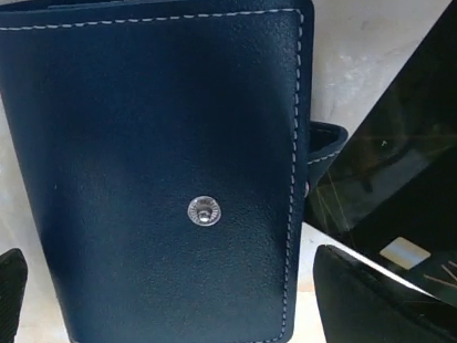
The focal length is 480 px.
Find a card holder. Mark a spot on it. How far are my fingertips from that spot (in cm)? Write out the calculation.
Where the fingertips would meet: pixel (172, 258), depth ≈ 14.9 cm
Card holder: pixel (153, 73), depth ≈ 10.8 cm
Forward = object depth − fingertip depth = 10.8 − 14.9 = -4.1 cm
Right of the fingertips ≈ -0.4 cm
Down from the fingertips ≈ -4.7 cm
Straight-line distance = √(forward² + right² + down²) = √((-4.1)² + (-0.4)² + (-4.7)²) = 6.2 cm
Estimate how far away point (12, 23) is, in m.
0.11
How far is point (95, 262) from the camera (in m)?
0.14
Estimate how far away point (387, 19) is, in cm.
13.2
